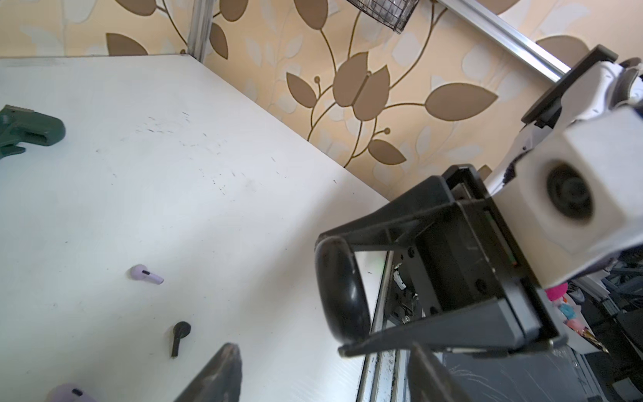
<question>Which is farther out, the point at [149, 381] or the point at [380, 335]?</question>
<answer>The point at [149, 381]</answer>
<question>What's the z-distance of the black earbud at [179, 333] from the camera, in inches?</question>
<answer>About 10.4 inches</answer>
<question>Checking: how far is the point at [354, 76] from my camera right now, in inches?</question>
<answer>About 26.6 inches</answer>
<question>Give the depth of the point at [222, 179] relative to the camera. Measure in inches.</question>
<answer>About 18.2 inches</answer>
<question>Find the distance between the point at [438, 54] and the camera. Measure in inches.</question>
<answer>About 23.3 inches</answer>
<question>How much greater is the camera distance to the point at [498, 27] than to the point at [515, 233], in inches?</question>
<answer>About 15.1 inches</answer>
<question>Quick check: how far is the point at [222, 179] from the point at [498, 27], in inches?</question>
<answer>About 23.7 inches</answer>
